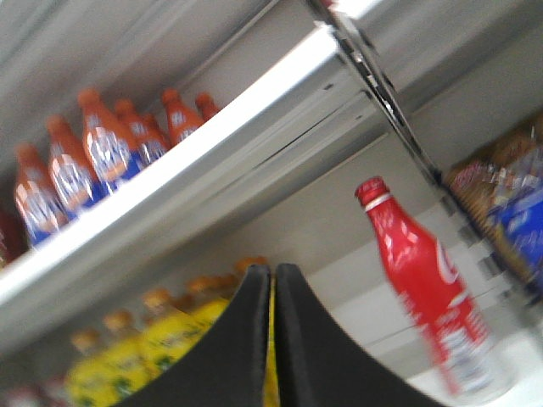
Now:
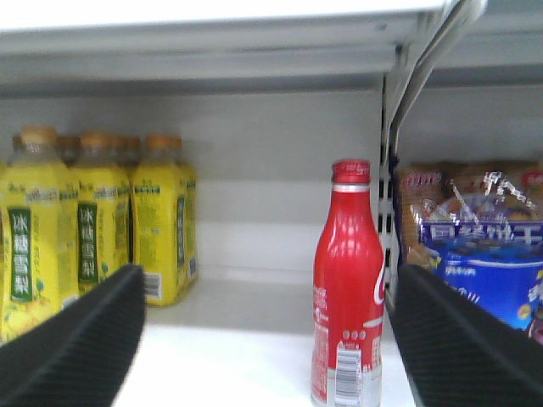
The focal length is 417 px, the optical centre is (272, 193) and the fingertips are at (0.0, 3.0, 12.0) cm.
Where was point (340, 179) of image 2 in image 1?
[365, 200]
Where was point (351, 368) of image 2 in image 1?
[462, 349]
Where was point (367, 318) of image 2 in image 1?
[449, 298]
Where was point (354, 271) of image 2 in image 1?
[414, 263]
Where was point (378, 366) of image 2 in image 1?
[487, 338]
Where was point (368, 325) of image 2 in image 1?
[453, 303]
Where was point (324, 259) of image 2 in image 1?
[391, 269]
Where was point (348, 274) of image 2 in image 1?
[411, 267]
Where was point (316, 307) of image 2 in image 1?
[409, 314]
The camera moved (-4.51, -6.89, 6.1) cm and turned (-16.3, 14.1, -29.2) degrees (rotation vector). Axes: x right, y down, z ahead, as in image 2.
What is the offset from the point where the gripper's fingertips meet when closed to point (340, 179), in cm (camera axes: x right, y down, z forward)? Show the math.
Match in image 1: (365, 200)
Lens distortion: small
With the camera's turn undone = (365, 200) rotated by (16.3, -14.1, 29.2) degrees = (280, 104)
Shift in y = 104 − 179 = -75 px
Pixels from centre = 104 − 193 = -89 px
Depth = (focal length × move down − pixels from centre × move ahead) ÷ shift = (417 × (-6.89) − (-89) × 6.1) ÷ (-75) = (-2873.13 − (-542.9)) ÷ (-75) = -2330.23 ÷ (-75) = 31.1 cm
Right of the camera = (x − centre x) × depth ÷ focal length = (340 − 272) × 31.1 ÷ 417 = 5.1 cm
Down from the camera = (y − centre y) × depth ÷ focal length = (179 − 193) × 31.1 ÷ 417 = -1.0 cm
Offset = (right, down, depth) − fingertips = (5.1, -1.0, 31.1) − (0.0, 3.0, 12.0) = (5.1, -4.0, 19.1) cm
Between the fingers? no
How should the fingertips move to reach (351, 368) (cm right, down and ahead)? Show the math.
Match in image 1: (462, 349)
Lens distortion: small
With the camera's turn undone = (462, 349) rotated by (16.3, -14.1, 29.2) degrees = (285, 261)
Shift in y = 261 − 368 = -107 px
Pixels from centre = 261 − 193 = 68 px
Depth = (focal length × move down − pixels from centre × move ahead) ÷ shift = (417 × (-6.89) − 68 × 6.1) ÷ (-107) = (-2873.13 − 414.8) ÷ (-107) = -3287.93 ÷ (-107) = 30.7 cm
Right of the camera = (x − centre x) × depth ÷ focal length = (351 − 272) × 30.7 ÷ 417 = 5.8 cm
Down from the camera = (y − centre y) × depth ÷ focal length = (368 − 193) × 30.7 ÷ 417 = 12.9 cm
Offset = (right, down, depth) − fingertips = (5.8, 12.9, 30.7) − (0.0, 3.0, 12.0) = (5.8, 9.9, 18.7) cm
Between the fingers? no
